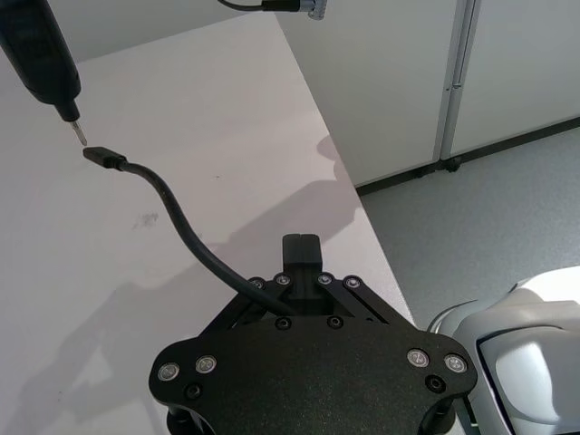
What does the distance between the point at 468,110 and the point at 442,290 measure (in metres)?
0.58

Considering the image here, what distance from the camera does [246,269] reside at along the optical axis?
1.077 ft

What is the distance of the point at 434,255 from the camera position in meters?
1.15

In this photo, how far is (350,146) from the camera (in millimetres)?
1136

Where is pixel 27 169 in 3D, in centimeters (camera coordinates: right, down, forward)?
(-35.0, -5.6, 46.9)

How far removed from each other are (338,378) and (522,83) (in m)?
1.31

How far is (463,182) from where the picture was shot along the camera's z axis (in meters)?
1.30

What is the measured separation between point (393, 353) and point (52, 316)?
328 mm

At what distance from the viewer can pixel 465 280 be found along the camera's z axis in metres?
1.08

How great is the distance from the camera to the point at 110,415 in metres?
0.26

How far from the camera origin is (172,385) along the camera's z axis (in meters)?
0.10

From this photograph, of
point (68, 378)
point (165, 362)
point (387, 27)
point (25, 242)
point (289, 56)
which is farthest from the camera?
point (387, 27)

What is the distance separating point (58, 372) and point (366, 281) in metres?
0.26

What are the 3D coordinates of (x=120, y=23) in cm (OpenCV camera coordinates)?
(-31.8, -35.1, 65.7)

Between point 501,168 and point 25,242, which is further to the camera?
point 501,168

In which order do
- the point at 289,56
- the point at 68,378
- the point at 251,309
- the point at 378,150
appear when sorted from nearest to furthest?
the point at 251,309
the point at 68,378
the point at 289,56
the point at 378,150

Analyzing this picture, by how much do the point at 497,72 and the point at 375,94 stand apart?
0.39m

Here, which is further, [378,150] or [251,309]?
[378,150]

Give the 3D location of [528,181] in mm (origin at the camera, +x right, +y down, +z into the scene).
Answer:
(844, -108, 1259)

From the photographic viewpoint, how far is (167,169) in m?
0.43

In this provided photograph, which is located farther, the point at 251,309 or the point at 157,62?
the point at 157,62

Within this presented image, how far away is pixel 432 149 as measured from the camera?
1.23 meters

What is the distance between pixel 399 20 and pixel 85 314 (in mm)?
903
